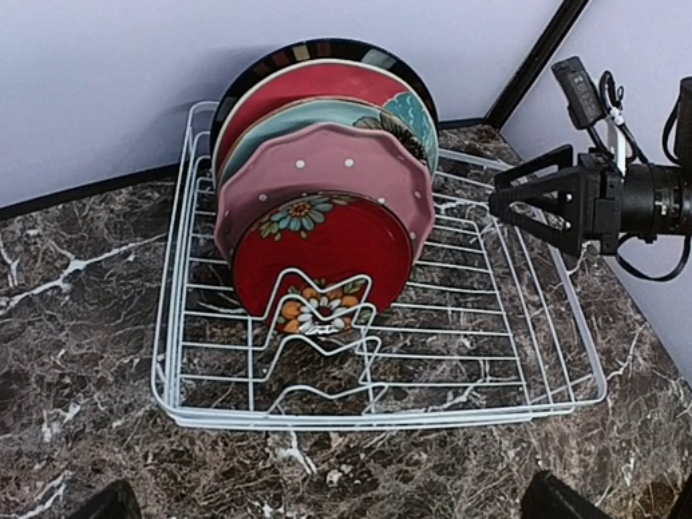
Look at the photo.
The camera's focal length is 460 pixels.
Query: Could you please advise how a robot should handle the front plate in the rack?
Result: Please grip it gently by its rim and lift it straight up out of the rack so that it doesn't knock against the plate behind it.
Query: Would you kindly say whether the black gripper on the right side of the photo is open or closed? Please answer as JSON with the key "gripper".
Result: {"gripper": "open"}
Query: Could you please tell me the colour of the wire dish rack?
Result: The wire dish rack is white.
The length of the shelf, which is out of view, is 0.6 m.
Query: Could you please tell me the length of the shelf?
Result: The shelf is 0.6 m long.
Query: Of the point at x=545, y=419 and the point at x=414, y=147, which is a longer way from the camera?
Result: Looks like the point at x=545, y=419.
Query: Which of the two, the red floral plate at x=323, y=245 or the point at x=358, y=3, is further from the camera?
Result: That's the point at x=358, y=3.
